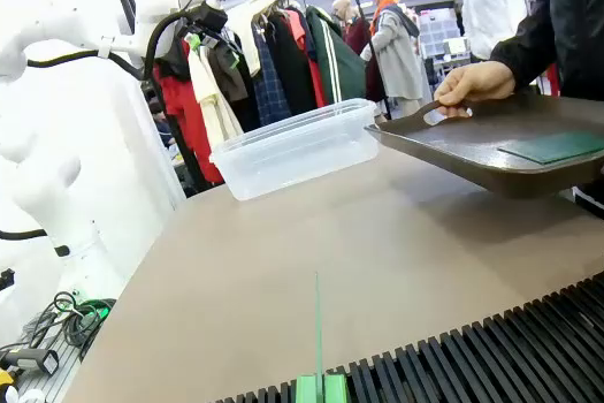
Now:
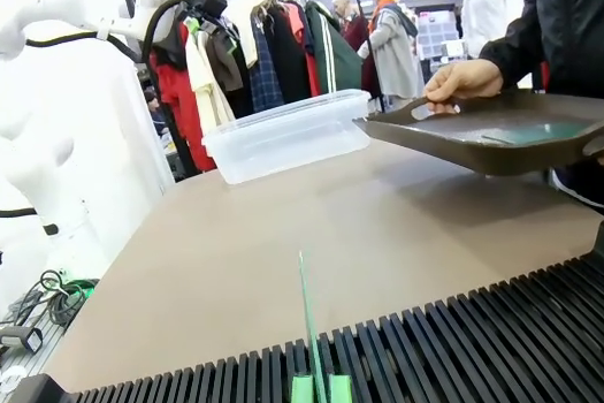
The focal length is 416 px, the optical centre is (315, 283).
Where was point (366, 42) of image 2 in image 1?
[368, 44]
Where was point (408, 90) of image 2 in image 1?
[413, 91]
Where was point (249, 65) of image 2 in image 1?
[252, 73]
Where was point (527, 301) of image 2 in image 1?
[540, 327]
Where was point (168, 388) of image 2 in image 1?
out of view
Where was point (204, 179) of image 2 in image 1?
[213, 194]
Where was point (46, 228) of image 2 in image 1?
[57, 249]
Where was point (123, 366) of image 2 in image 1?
[143, 399]
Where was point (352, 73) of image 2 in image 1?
[356, 77]
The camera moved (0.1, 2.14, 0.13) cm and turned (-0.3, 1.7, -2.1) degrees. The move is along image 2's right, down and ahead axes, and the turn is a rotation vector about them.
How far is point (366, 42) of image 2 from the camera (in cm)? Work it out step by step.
In image 1: (368, 44)
Lens distortion: too large to triangulate
Depth ~ 281.2 cm
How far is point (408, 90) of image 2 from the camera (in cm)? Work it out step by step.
In image 1: (413, 91)
Lens distortion: too large to triangulate
Depth ~ 296.1 cm
